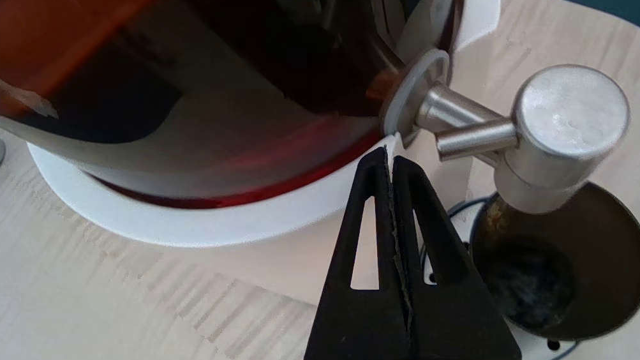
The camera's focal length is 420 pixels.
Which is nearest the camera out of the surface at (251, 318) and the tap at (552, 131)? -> The tap at (552, 131).
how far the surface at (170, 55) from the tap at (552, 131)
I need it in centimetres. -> 8.7 centimeters.
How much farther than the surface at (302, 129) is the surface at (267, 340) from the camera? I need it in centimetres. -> 23.9 centimeters.
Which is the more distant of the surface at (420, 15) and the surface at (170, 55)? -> The surface at (420, 15).
